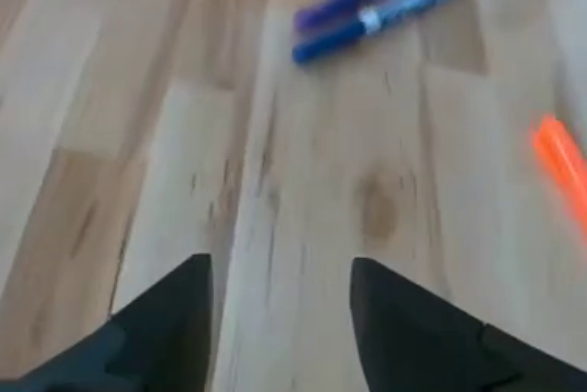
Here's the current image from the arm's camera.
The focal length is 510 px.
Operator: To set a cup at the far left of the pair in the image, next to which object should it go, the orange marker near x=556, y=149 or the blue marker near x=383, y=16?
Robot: the blue marker
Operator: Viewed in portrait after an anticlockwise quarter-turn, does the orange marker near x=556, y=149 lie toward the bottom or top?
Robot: top
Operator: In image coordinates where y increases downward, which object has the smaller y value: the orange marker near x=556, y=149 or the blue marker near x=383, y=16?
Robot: the blue marker
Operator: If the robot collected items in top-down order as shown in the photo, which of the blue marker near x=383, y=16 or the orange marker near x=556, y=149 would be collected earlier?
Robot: the blue marker
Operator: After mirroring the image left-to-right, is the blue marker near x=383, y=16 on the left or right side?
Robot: left
